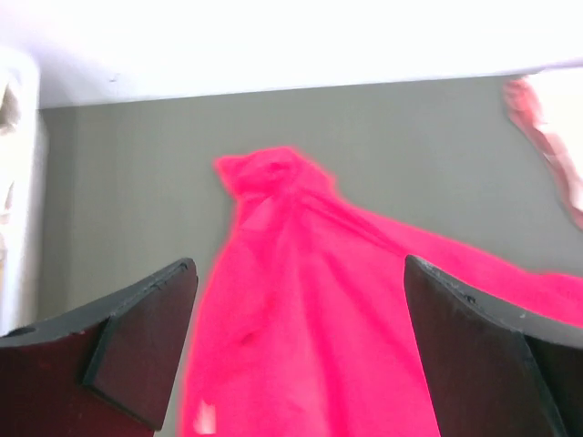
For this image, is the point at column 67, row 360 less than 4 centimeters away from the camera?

no

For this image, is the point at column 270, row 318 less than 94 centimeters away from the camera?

yes

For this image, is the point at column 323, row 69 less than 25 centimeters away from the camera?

no

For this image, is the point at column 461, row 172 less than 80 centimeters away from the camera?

yes

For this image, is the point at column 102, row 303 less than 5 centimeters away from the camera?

no

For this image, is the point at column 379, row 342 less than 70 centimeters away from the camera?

yes

